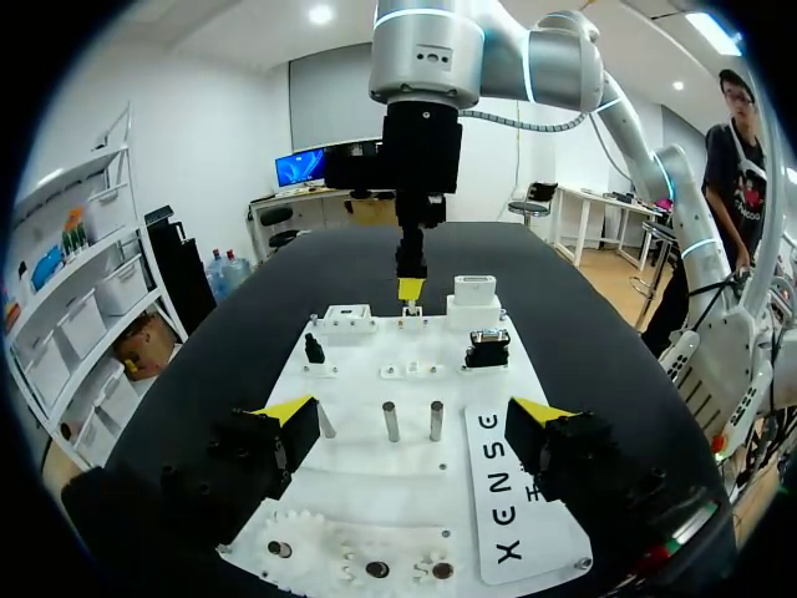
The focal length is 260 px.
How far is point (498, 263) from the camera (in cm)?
47.0
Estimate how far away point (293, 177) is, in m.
2.564
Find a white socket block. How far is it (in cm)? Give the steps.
Location: (471, 289)
Edge pixels: (455, 290), (495, 290)
Size in pixels = 495 - 455 = 40 px
Real size: about 4.3 cm
Depth = focal length * real size / size in pixels = 260 * 4.3 / 40 = 27.9 cm
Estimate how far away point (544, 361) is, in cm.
24.4
